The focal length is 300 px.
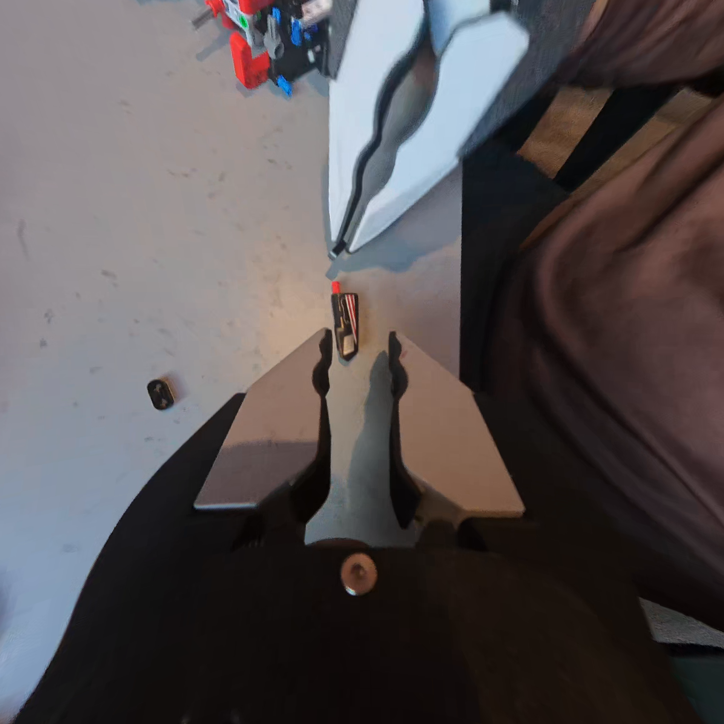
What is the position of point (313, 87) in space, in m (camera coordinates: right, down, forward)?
(-0.030, -0.170, 0.189)

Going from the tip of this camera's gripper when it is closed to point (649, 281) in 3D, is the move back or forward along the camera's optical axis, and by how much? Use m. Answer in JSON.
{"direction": "forward", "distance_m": 0.028}

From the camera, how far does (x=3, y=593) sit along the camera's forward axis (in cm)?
12.8

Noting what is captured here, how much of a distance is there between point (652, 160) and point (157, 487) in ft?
1.154

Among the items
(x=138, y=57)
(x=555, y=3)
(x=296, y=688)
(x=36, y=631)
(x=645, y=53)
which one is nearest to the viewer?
(x=296, y=688)

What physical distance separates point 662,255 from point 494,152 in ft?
0.711

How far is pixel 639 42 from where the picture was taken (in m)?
0.204

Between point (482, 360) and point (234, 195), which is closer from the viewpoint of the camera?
point (234, 195)

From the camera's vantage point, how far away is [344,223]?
152 millimetres

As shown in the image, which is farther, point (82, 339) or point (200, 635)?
point (82, 339)

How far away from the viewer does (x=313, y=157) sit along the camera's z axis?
182 millimetres

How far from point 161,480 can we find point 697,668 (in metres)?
0.356

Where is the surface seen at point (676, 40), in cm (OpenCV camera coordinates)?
(21.2, -21.7, 20.5)

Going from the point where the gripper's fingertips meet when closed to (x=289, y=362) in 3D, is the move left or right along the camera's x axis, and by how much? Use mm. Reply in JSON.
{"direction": "left", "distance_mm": 26}

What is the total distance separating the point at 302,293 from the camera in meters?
0.170

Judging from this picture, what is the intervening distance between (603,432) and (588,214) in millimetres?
167

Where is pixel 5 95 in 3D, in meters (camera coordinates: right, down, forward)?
(-0.180, -0.135, 0.154)

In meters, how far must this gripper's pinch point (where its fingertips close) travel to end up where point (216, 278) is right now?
0.083

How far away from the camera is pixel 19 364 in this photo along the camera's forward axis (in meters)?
0.140

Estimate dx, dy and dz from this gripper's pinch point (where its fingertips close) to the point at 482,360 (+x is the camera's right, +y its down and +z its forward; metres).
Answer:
(0.111, 0.014, 0.126)

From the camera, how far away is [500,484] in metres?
0.068

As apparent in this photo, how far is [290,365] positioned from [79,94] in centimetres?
19.7

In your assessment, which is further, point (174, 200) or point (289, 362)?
point (174, 200)

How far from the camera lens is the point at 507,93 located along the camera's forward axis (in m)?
0.116

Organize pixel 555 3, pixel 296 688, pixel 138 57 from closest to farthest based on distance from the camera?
pixel 296 688, pixel 555 3, pixel 138 57

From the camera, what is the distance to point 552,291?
0.747ft

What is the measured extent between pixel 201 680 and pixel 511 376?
253mm
